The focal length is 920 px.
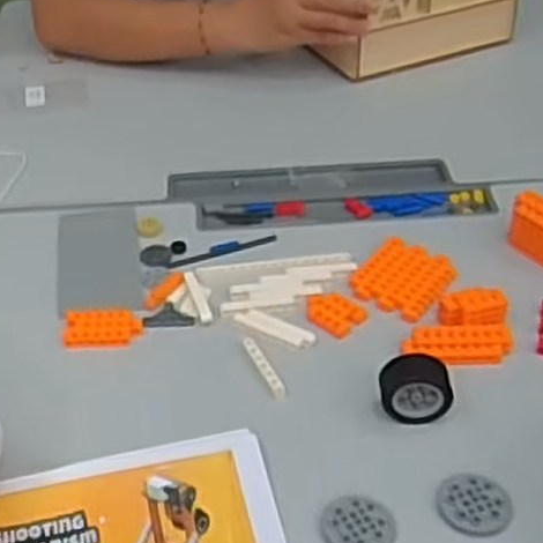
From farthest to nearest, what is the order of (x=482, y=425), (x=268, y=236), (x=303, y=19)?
(x=303, y=19)
(x=268, y=236)
(x=482, y=425)

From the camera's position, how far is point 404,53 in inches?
37.79

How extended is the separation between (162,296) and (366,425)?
0.182 m

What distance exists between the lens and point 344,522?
0.533 m

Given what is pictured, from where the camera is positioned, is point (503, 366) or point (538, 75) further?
point (538, 75)

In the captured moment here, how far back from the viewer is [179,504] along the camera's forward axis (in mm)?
544

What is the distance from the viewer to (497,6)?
0.979 meters

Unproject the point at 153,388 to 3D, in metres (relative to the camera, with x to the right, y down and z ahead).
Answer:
(-0.080, 0.079, 0.621)

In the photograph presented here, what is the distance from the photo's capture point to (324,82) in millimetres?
953

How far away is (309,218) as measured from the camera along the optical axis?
0.768 m

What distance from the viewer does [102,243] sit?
0.735 meters

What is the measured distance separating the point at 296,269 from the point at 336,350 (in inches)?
3.48

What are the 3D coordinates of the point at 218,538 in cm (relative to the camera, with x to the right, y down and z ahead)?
(-3.1, 15.1, 52.9)

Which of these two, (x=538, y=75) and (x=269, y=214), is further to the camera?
(x=538, y=75)

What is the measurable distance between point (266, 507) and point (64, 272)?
26.4 cm

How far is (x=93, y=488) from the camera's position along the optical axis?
548mm

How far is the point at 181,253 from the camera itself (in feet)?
2.379

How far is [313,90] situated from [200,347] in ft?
1.296

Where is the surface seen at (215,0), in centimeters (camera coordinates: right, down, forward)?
(-5.6, -27.3, 91.5)

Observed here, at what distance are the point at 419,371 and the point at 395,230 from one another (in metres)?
0.196

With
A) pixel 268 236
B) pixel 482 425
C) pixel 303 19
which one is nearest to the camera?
pixel 482 425

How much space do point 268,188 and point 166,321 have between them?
0.614ft

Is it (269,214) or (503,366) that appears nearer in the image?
(503,366)
